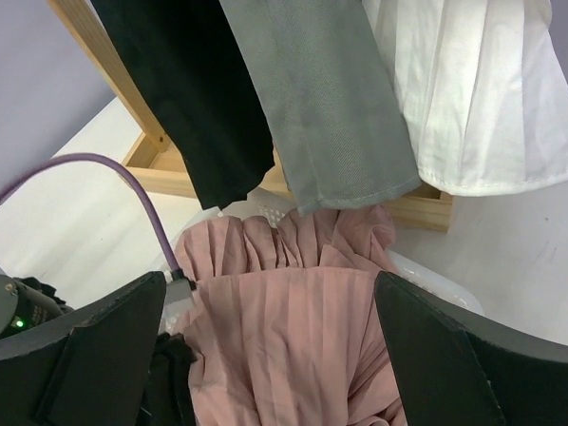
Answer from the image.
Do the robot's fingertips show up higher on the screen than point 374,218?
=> No.
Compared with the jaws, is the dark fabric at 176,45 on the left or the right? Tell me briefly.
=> Left, as far as I can tell.
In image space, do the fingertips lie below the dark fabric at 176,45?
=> Yes.
